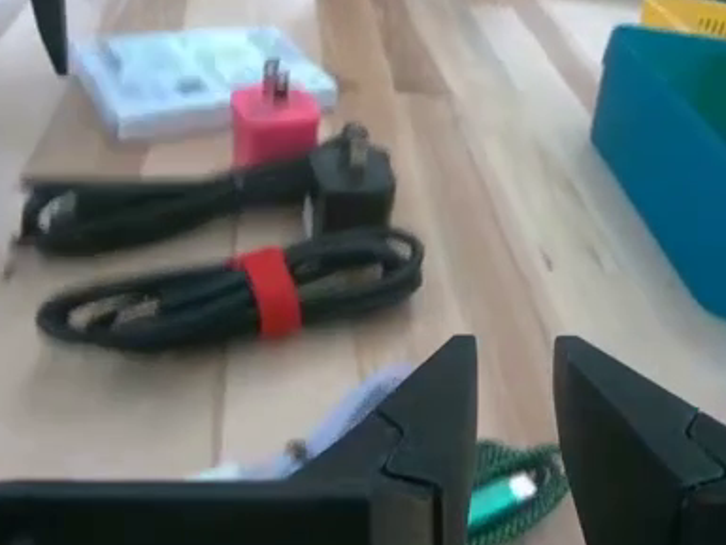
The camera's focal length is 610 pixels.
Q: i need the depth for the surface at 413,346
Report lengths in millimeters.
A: Close to 235 millimeters.
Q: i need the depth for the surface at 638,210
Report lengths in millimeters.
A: Close to 312 millimeters.
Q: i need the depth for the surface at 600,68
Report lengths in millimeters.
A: Close to 458 millimeters.
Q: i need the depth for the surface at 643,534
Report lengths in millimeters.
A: Close to 65 millimeters.
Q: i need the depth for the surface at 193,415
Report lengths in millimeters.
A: Close to 206 millimeters.
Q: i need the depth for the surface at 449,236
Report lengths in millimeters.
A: Close to 285 millimeters.
